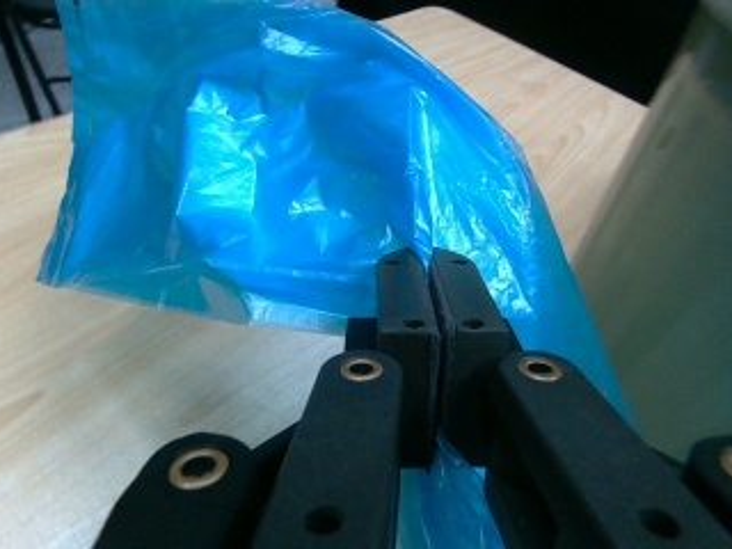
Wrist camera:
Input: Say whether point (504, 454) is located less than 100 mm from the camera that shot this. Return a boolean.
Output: true
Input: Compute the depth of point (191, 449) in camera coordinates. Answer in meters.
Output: 0.060 m
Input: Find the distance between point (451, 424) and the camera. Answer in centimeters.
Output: 8.3 cm
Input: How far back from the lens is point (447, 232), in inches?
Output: 4.8 in
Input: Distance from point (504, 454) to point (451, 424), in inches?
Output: 0.4 in
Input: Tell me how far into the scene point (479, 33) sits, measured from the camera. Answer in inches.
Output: 22.3 in
